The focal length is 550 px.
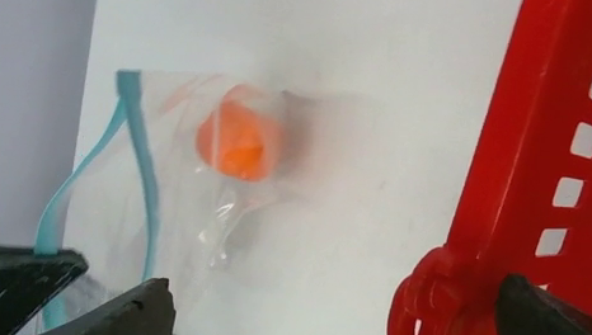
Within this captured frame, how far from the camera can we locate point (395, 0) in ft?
1.460

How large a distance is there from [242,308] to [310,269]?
10.2 cm

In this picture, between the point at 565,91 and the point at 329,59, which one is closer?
the point at 565,91

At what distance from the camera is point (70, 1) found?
0.806 metres

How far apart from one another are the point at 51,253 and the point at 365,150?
0.802ft

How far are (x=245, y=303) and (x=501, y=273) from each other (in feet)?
1.395

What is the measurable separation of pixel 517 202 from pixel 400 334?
0.045 meters

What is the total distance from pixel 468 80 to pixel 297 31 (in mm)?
183

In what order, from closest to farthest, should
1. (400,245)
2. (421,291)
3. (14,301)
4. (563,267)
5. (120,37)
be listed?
(421,291), (563,267), (14,301), (400,245), (120,37)

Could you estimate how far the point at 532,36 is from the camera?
13.0 centimetres

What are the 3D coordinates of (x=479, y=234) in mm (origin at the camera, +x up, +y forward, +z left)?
(-17, 134, -46)

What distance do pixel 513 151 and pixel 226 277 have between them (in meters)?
0.463

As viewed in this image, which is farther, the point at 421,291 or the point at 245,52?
the point at 245,52

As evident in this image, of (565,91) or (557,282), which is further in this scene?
(557,282)

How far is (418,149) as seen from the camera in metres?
0.420

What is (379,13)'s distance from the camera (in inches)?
17.94

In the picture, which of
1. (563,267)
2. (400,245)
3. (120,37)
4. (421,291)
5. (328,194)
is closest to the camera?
(421,291)

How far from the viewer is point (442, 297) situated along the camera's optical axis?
130mm

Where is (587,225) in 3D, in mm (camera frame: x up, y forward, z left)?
(-18, 169, -94)

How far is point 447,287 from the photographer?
13.0 centimetres

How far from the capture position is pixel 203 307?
0.582m

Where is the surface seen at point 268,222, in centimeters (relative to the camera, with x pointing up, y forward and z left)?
(-5.3, 52.4, 2.7)

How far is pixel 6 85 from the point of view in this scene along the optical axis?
30.56 inches
